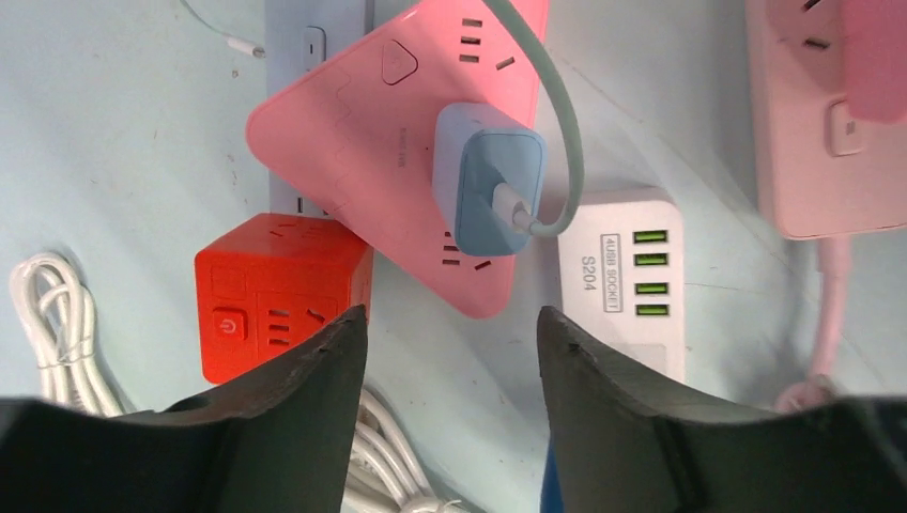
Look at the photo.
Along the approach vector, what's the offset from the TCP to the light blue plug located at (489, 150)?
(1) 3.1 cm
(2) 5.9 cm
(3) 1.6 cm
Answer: 1
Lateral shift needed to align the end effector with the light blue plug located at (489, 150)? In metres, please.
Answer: right by 0.011 m
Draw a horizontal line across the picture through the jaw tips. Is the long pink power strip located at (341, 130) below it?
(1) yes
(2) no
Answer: 2
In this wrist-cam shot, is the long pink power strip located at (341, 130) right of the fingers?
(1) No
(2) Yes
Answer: 1
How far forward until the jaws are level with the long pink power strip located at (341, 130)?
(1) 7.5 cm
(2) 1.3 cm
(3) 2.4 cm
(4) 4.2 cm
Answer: 1
